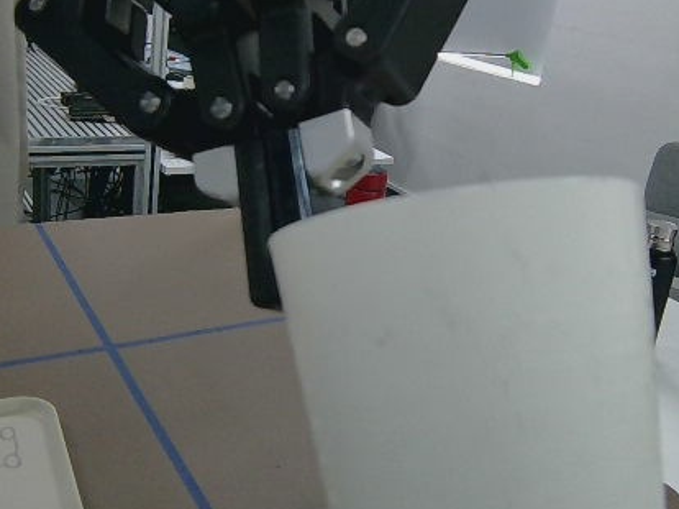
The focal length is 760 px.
What depth would a depth sensor at the camera report for the surface at 304,330? I need it in cm. -> That's 15.0 cm.
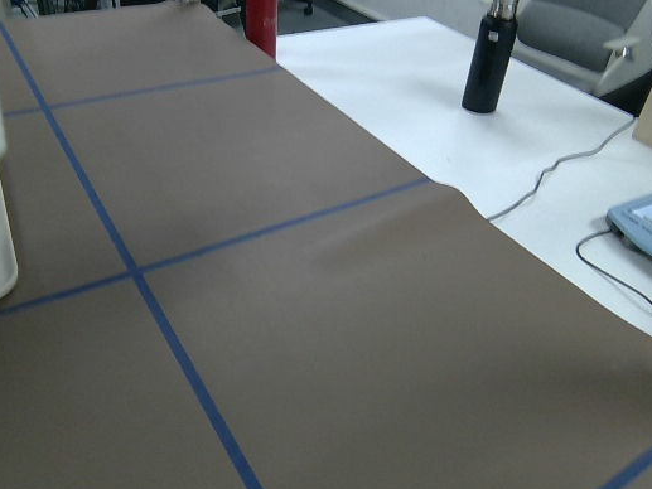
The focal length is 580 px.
What depth would a depth sensor at the camera report for the surface at 194,64? I need it in cm. -> That's 101.3 cm.
